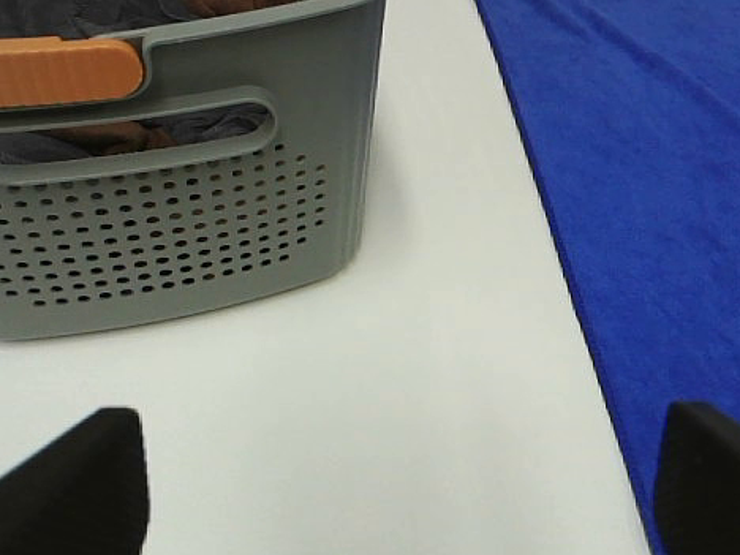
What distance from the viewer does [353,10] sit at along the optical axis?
31.8 centimetres

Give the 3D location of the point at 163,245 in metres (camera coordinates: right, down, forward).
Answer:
(-0.102, -0.016, 0.390)

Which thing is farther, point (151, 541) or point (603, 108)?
point (603, 108)

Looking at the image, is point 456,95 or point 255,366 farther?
point 456,95

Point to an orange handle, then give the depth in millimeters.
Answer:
(18, 71), 282 millimeters

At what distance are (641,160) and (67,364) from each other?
396mm

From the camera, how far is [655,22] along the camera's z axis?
66.7cm

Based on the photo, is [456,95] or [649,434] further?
[456,95]

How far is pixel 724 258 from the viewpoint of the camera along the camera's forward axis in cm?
49.1

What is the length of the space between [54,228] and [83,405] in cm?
10.1

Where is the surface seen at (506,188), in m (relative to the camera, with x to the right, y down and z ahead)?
(0.093, -0.060, 0.525)

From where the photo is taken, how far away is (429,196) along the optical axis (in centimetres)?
51.8

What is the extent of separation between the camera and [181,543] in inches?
14.40

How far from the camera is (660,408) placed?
0.419 meters

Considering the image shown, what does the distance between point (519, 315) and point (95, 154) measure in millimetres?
258

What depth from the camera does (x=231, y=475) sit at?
0.387 meters

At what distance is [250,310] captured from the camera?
0.451 meters

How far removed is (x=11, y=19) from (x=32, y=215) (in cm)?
21.6
